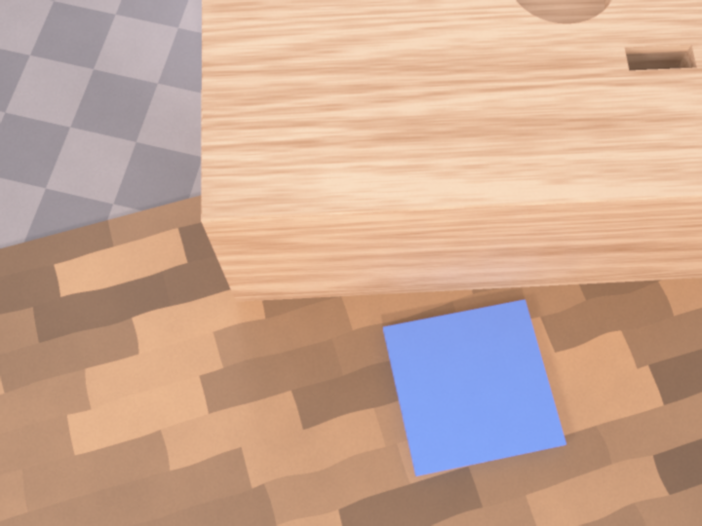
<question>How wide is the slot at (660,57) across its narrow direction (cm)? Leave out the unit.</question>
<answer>0.8</answer>
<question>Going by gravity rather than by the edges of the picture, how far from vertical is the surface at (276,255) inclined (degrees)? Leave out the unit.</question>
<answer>0</answer>
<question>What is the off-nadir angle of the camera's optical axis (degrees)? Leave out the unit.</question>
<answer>19</answer>
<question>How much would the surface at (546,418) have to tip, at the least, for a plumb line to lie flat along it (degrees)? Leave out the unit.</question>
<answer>90</answer>
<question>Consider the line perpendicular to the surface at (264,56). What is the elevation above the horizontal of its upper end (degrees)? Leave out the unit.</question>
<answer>90</answer>
